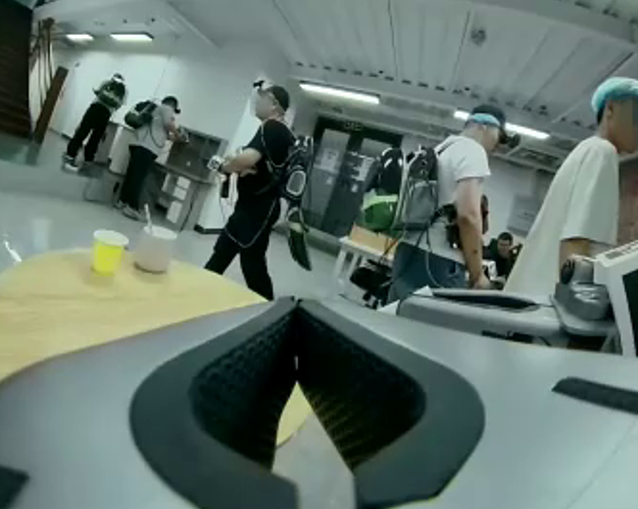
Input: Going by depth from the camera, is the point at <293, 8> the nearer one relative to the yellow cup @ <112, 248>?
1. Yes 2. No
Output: 2
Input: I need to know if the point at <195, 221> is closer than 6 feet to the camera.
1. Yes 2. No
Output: 2
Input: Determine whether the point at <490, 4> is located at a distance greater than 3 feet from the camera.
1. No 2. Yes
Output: 2
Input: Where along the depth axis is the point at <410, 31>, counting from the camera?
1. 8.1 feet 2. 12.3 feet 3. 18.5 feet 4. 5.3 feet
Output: 1
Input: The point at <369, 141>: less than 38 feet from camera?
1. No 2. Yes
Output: 2
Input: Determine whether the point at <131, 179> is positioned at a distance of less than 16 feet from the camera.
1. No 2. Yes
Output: 2
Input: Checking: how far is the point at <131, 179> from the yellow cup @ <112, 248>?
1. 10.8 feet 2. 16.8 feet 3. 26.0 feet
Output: 1
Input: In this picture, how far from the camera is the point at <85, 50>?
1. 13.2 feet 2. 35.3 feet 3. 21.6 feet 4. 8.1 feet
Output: 1
